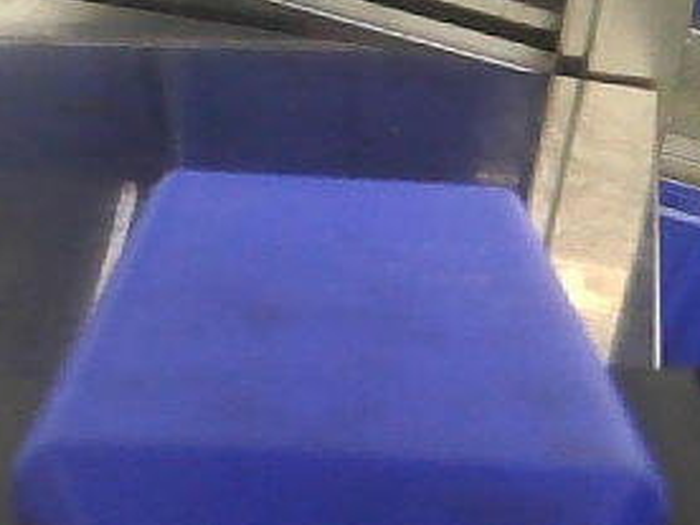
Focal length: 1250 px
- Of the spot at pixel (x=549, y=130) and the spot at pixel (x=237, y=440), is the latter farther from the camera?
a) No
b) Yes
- a) No
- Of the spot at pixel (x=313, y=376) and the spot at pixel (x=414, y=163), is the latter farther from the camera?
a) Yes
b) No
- a) Yes
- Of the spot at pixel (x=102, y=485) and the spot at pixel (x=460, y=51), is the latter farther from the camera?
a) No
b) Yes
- b) Yes
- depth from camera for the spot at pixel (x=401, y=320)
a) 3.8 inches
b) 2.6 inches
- a) 3.8 inches
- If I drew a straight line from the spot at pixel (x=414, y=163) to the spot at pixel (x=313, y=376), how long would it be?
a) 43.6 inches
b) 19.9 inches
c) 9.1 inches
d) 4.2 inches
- b) 19.9 inches
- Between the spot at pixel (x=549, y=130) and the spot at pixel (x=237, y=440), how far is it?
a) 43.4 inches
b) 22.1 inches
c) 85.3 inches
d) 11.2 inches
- b) 22.1 inches
